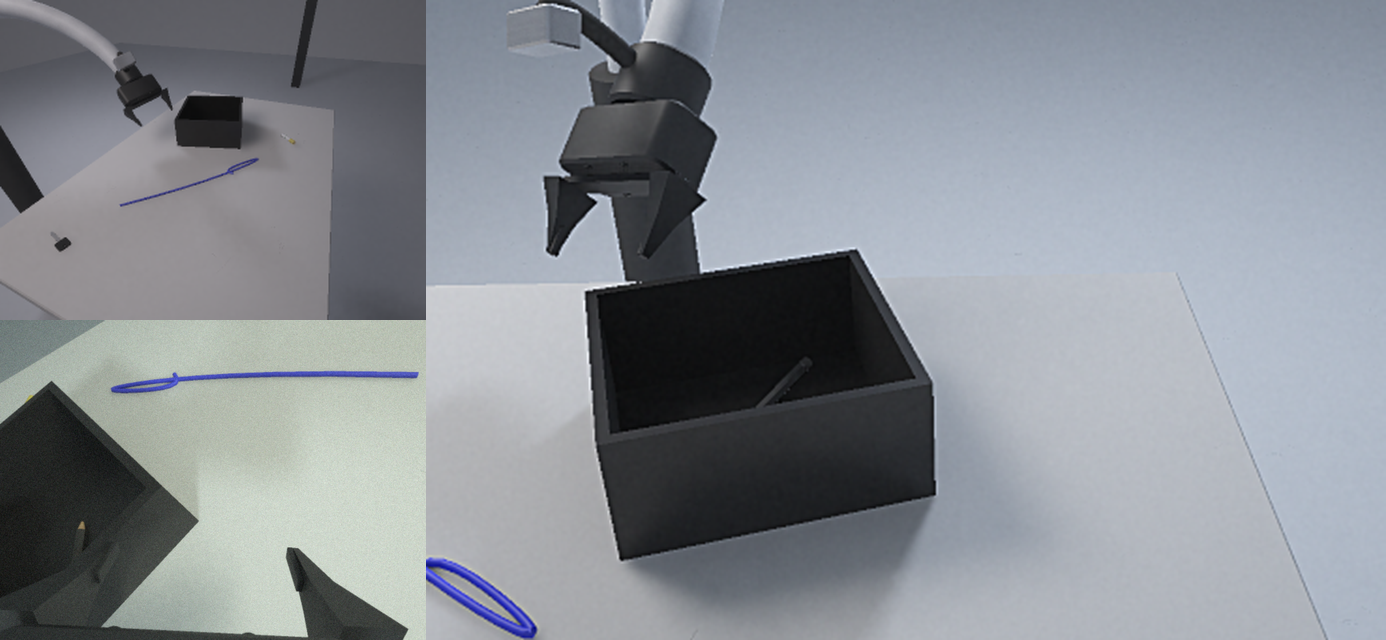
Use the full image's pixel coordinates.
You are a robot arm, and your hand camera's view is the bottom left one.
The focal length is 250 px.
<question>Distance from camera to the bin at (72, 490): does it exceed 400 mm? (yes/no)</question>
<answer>no</answer>
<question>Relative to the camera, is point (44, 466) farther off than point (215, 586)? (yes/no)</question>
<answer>yes</answer>
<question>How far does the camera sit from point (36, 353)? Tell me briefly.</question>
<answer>Estimated at 1835 mm.</answer>
